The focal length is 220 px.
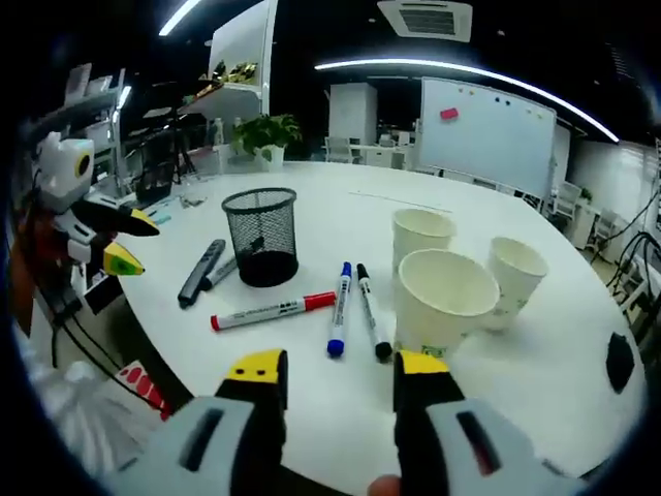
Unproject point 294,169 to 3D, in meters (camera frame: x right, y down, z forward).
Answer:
(-0.225, -0.392, 1.019)

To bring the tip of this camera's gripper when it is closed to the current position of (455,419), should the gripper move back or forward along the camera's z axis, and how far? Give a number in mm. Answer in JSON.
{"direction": "back", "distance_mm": 83}

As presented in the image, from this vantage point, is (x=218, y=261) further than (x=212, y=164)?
No

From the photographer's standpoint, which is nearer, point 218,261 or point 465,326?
point 465,326

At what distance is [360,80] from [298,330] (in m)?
5.968

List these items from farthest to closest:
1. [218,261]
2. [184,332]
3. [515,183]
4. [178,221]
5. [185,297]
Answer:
[515,183], [178,221], [218,261], [185,297], [184,332]

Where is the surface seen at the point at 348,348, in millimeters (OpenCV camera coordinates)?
(7, 87, 176)

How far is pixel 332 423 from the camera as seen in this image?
11.5 cm

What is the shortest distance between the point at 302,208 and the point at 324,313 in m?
0.331

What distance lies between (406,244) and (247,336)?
0.581 ft

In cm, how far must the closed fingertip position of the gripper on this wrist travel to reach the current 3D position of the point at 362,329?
7.1

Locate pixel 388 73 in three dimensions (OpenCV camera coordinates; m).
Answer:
(1.148, -4.118, 3.809)

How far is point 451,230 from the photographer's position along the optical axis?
0.210 meters

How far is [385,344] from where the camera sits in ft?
0.539

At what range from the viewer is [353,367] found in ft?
0.520

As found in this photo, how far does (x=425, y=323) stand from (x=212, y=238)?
37.8 centimetres

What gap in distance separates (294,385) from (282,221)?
0.160 meters

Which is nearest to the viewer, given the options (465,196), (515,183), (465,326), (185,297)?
(465,326)

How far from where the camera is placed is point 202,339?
0.551ft

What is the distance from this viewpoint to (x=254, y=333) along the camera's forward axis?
184 mm

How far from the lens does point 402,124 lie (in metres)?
4.960

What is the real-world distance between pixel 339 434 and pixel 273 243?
0.191m

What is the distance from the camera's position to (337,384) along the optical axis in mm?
144

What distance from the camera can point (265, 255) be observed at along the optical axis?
0.228 metres

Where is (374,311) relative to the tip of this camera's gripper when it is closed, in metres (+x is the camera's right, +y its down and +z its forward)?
(0.021, 0.004, 0.071)

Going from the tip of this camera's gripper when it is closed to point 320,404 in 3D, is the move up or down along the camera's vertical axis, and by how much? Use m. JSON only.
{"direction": "down", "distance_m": 0.058}
